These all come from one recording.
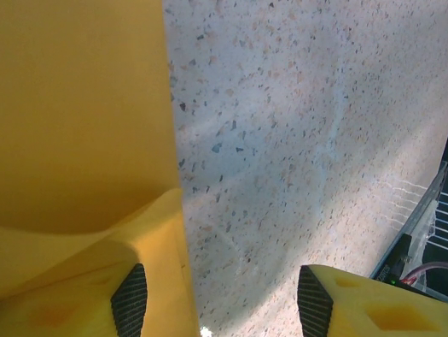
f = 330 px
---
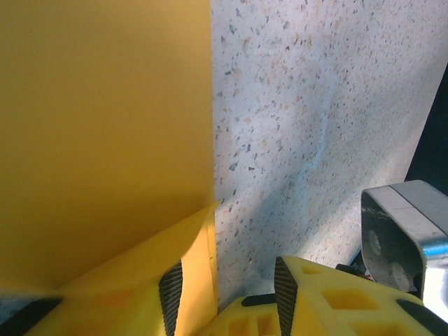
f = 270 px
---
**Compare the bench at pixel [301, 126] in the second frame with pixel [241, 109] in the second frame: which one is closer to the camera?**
pixel [241, 109] in the second frame

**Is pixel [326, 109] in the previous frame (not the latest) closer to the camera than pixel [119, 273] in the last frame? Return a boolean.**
false

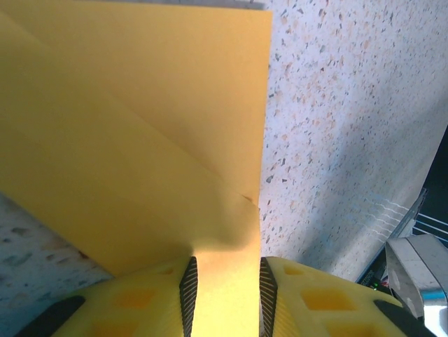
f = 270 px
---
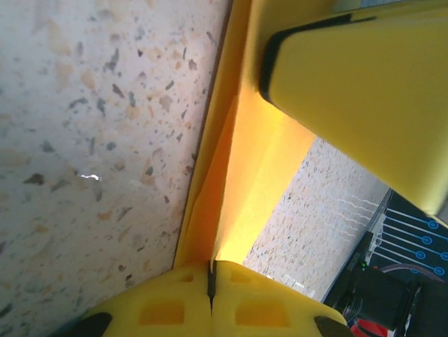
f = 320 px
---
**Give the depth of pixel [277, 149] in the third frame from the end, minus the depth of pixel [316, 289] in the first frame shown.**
45mm

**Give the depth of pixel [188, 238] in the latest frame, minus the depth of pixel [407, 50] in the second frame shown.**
-142mm

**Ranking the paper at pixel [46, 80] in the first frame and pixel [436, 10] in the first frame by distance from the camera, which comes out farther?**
pixel [436, 10] in the first frame

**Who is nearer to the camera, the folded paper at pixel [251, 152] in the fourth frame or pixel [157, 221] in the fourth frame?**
pixel [157, 221] in the fourth frame

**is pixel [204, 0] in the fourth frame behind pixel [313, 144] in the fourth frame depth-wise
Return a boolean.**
false

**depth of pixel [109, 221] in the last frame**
roughly 61mm

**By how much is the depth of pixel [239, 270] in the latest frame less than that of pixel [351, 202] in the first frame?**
148mm

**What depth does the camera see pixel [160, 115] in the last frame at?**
roughly 63mm

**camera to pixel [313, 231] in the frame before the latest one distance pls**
roughly 169mm

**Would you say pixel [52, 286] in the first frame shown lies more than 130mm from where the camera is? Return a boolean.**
false

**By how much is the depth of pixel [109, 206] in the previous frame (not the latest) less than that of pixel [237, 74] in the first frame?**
40mm

